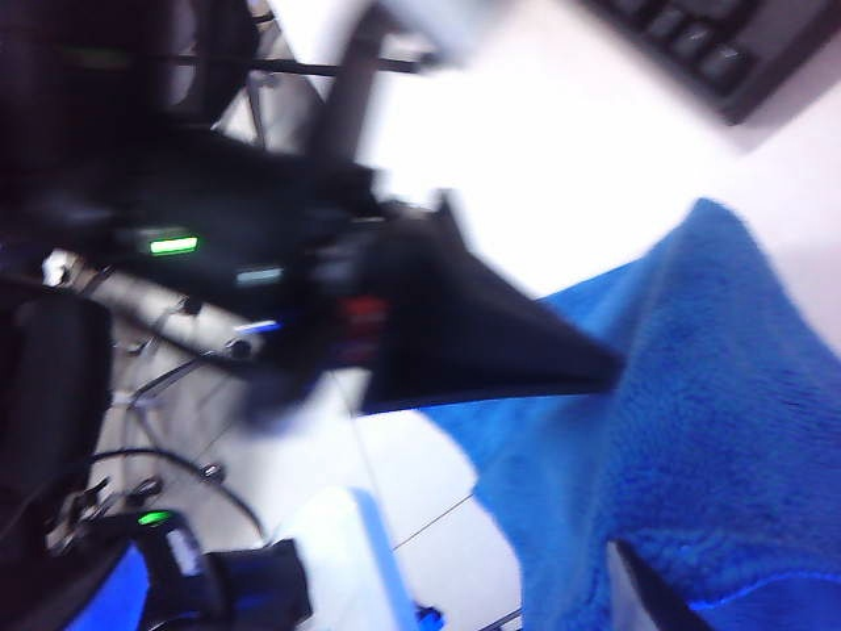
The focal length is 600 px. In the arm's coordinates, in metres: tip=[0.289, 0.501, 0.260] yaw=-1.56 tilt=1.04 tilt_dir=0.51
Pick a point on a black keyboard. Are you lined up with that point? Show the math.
Black keyboard: at (731, 49)
Spot straight below the gripper: (736, 525)
Gap right in the picture ≈ 0.033 m
Gap up in the picture ≈ 0.202 m
Picture right, in the arm's axes = (cos(yaw), sin(yaw)) = (cos(-1.56), sin(-1.56)) = (0.011, -1.000)
Picture up, in the arm's axes = (-sin(yaw), cos(yaw)) = (1.000, 0.011)
Move = gap right × picture right + gap up × picture up = 0.033 × (0.011, -1.000) + 0.202 × (1.000, 0.011) = (0.202, -0.031) m
Target = tip + move = (0.289, 0.501) + (0.202, -0.031) = (0.491, 0.470) m
Distance to move = √(0.202² + (-0.031)²) = 0.204 m
Lined up (within 0.02 m)? 0.204 ≥ 0.02, so no
